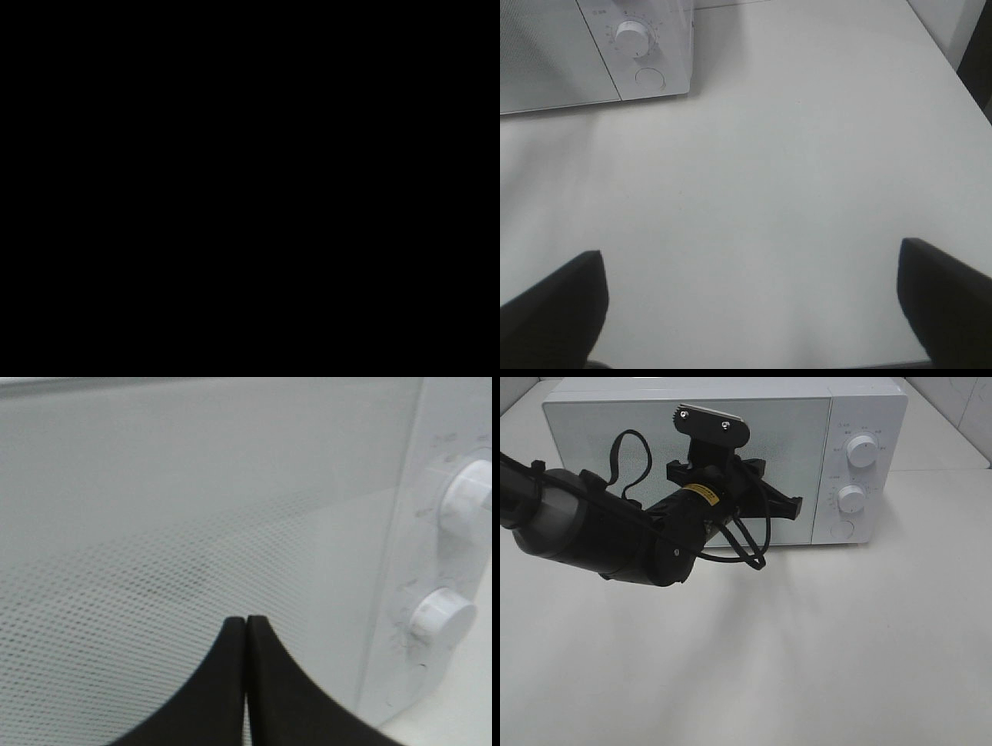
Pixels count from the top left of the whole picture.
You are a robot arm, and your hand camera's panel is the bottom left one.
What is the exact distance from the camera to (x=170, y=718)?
6.7 centimetres

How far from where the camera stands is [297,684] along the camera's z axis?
0.079 m

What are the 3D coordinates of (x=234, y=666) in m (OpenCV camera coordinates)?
(-0.002, 0.028, 0.087)

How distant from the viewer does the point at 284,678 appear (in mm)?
82

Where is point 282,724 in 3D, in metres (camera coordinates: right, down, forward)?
(0.006, 0.030, 0.065)

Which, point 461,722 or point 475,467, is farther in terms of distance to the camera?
point 461,722

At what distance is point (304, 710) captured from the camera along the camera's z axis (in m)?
0.069

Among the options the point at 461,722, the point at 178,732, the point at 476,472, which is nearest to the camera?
the point at 178,732

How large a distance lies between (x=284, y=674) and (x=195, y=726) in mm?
26

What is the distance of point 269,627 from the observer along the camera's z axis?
0.107 meters

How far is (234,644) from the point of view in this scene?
0.319ft

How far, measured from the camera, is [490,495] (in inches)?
6.97

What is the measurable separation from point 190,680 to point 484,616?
37.3 cm

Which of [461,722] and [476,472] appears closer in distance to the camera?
[476,472]

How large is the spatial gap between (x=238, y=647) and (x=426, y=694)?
0.250 m

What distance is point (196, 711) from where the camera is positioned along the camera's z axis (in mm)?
69
